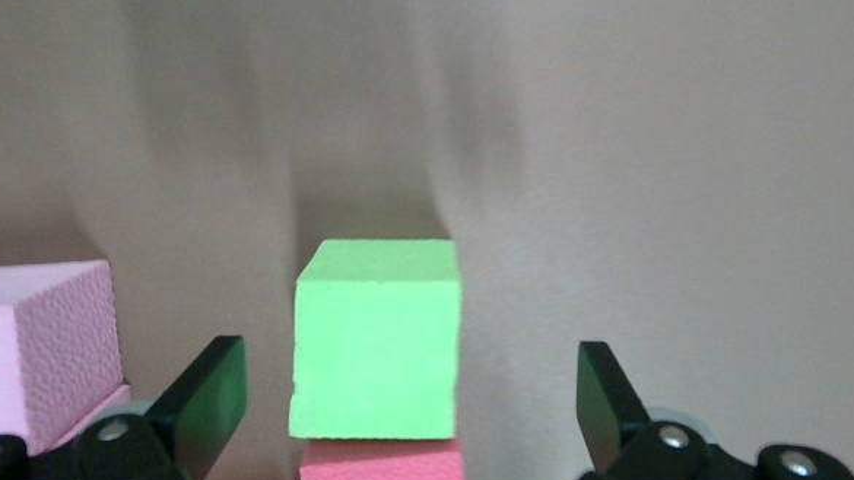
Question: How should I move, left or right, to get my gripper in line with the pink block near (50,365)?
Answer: Left, I think.

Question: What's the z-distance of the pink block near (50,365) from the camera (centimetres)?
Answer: 21.3cm.

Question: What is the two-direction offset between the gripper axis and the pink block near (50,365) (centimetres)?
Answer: Shift 14.1cm left and 2.2cm down.

